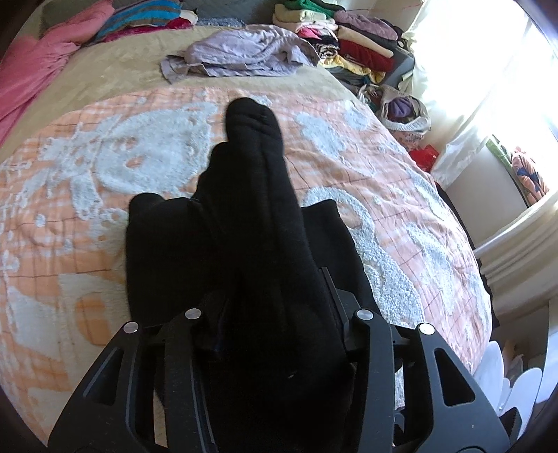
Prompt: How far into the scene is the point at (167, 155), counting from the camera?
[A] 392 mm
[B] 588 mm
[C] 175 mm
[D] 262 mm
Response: D

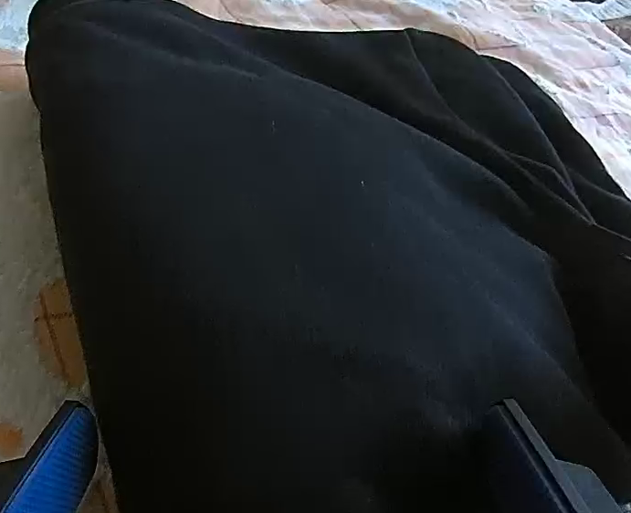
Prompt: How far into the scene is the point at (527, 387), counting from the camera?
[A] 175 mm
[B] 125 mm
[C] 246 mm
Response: B

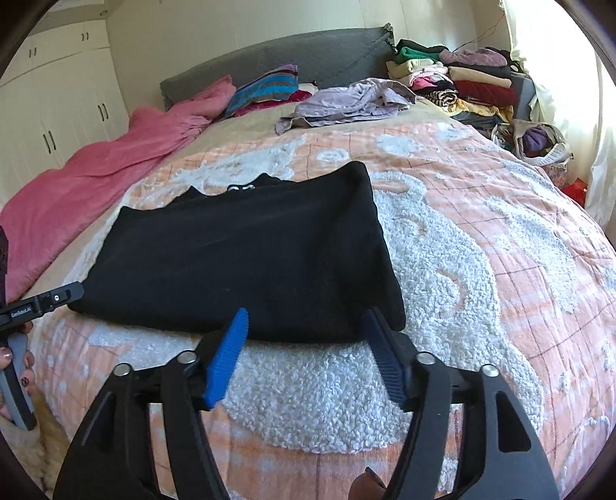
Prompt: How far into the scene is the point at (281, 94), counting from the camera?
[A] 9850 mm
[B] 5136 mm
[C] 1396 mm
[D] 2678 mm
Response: C

